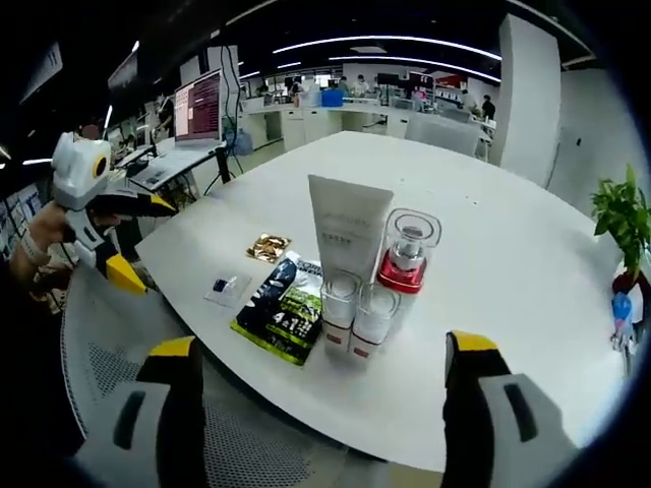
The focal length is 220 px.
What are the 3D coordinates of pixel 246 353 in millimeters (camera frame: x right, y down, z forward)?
(-94, 135, 226)

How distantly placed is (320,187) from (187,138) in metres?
0.721

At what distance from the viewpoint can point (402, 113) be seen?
204.8 centimetres

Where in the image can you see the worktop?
[529,275]

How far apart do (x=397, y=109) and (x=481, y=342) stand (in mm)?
3274

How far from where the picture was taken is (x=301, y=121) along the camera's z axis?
2.574m

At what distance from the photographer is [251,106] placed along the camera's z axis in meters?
2.953

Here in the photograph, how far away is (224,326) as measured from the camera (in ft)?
0.834

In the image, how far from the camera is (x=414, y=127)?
104.1cm

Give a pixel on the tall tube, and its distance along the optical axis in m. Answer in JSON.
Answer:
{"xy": [348, 232], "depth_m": 0.152}

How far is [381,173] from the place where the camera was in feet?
1.967

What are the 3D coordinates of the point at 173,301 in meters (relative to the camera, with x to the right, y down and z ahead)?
(-0.248, 0.097, 0.283)

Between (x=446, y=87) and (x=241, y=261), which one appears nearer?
(x=241, y=261)

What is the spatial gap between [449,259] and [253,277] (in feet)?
1.077

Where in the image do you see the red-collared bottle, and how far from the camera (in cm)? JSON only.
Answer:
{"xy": [407, 254], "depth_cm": 13.9}

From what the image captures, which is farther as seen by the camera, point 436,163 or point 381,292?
point 436,163

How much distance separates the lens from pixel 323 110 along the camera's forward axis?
2.319 metres

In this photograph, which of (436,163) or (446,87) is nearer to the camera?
(436,163)

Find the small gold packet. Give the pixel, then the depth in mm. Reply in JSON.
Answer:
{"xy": [269, 247], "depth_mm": 375}

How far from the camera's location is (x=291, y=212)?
456 millimetres

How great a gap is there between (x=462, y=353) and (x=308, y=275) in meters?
0.261

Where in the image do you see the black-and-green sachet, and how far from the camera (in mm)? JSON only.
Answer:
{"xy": [281, 308], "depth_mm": 273}
